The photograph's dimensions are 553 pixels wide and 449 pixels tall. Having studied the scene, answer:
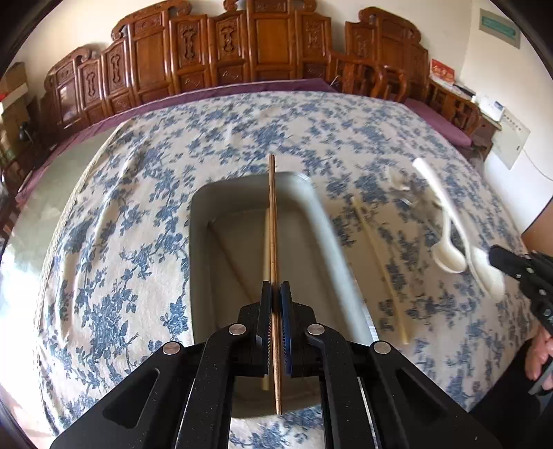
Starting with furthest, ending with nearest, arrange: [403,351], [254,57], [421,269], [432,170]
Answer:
[254,57], [421,269], [403,351], [432,170]

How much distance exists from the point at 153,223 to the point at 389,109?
27.96 inches

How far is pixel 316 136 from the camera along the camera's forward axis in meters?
0.368

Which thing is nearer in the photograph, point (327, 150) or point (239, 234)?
point (239, 234)

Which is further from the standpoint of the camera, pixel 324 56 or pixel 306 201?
pixel 324 56

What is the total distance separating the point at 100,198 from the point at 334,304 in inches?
15.67

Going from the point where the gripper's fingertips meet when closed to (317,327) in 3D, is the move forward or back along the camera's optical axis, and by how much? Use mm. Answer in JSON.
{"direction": "back", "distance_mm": 51}

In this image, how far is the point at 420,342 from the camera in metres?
0.162

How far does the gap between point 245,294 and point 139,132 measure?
1.594 feet

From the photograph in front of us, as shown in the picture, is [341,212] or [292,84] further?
[292,84]

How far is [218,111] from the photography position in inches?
17.34

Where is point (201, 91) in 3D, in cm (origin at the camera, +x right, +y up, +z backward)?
(-39.5, 76.1, -89.0)

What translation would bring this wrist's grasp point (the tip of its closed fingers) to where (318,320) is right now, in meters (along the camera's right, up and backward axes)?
(0.040, -0.044, -0.052)

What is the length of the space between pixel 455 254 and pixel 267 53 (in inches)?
49.48

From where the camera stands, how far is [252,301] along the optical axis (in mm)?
193

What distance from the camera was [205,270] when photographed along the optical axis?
0.199 metres

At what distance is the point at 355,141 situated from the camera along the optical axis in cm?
36.7

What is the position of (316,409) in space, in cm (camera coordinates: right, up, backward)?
(3.4, -14.9, -13.4)

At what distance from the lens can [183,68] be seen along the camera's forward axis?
2.736 feet

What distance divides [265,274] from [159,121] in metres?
0.494

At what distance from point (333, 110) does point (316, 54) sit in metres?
0.851

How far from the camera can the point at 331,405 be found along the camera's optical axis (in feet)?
0.146

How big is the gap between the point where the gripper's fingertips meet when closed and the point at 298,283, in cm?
7.8

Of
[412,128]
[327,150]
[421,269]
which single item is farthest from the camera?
[412,128]

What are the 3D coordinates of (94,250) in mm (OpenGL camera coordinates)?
(-252, -21, -214)

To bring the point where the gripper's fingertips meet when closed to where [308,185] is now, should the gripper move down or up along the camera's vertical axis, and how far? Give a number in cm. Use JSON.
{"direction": "up", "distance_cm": 8.5}

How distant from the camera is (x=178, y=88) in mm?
910
